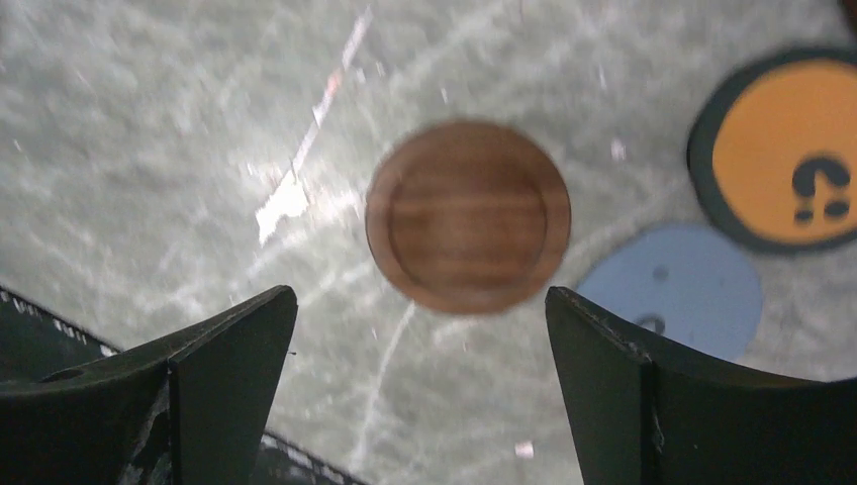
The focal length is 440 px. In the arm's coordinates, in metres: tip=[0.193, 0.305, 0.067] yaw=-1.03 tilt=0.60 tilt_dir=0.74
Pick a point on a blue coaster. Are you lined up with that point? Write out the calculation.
Blue coaster: at (676, 283)
Going straight down, the gripper lands at: (440, 248)
Gap right in the picture ≈ 0.107 m
Gap up in the picture ≈ -0.013 m
Picture right, in the arm's axes = (cos(yaw), sin(yaw)) = (cos(-1.03), sin(-1.03)) = (0.515, -0.857)
Picture up, in the arm's axes = (-sin(yaw), cos(yaw)) = (0.857, 0.515)
Move = gap right * picture right + gap up * picture up = 0.107 * (0.515, -0.857) + (-0.013) * (0.857, 0.515) = (0.044, -0.098) m
Goal = tip + move = (0.193, 0.305) + (0.044, -0.098) = (0.237, 0.207) m
Distance to move = sqrt(0.044^2 + (-0.098)^2) = 0.107 m
Lined up (within 0.02 m)? 0.107 >= 0.02, so no
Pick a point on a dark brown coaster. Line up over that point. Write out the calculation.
Dark brown coaster: at (468, 207)
Going straight down, the gripper lands at: (440, 248)
Gap right in the picture ≈ 0.012 m
Gap up in the picture ≈ 0.020 m
Picture right, in the arm's axes = (cos(yaw), sin(yaw)) = (cos(-1.03), sin(-1.03)) = (0.515, -0.857)
Picture up, in the arm's axes = (-sin(yaw), cos(yaw)) = (0.857, 0.515)
Move = gap right * picture right + gap up * picture up = 0.012 * (0.515, -0.857) + 0.020 * (0.857, 0.515) = (0.023, 0.000) m
Goal = tip + move = (0.193, 0.305) + (0.023, 0.000) = (0.216, 0.305) m
Distance to move = sqrt(0.023^2 + 0.000^2) = 0.023 m
Lined up to begin with (within 0.02 m)? 0.023 >= 0.02, so no
